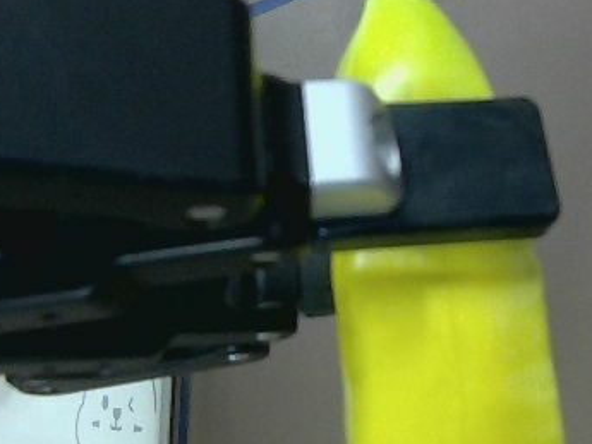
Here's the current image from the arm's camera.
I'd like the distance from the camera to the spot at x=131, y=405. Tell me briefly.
Looks like 56.3 centimeters.
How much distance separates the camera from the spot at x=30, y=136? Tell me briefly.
Approximately 8.3 centimeters.
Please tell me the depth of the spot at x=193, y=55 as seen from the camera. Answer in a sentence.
It's about 9.3 centimeters away.
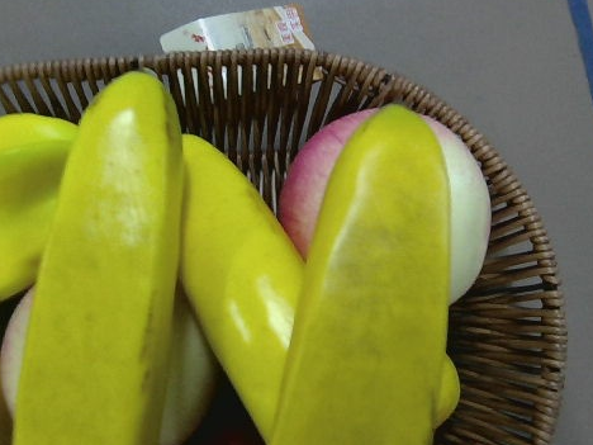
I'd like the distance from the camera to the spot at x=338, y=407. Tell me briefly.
Looks like 14.3 centimeters.
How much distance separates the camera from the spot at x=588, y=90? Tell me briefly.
Approximately 29.4 centimeters.
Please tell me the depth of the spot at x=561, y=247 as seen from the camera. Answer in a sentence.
It's about 28.2 centimeters away.
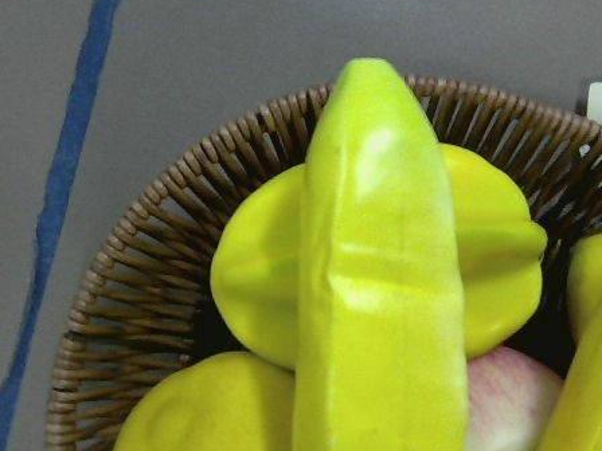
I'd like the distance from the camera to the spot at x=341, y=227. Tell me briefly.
Looks like 13.6 centimeters.
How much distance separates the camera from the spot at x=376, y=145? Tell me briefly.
Approximately 14.1 centimeters.
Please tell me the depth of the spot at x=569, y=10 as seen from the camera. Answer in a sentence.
It's about 25.4 centimeters away.
